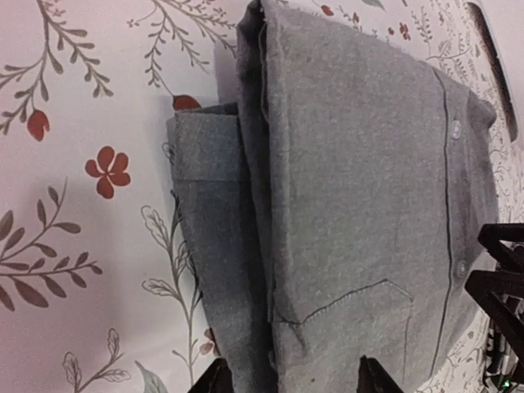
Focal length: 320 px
Measured left/right from the fingertips, the grey cloth at (365, 171) sits 3 centimeters right.
To be level with the grey cloth at (365, 171), the gripper must still advance 6 centimeters.
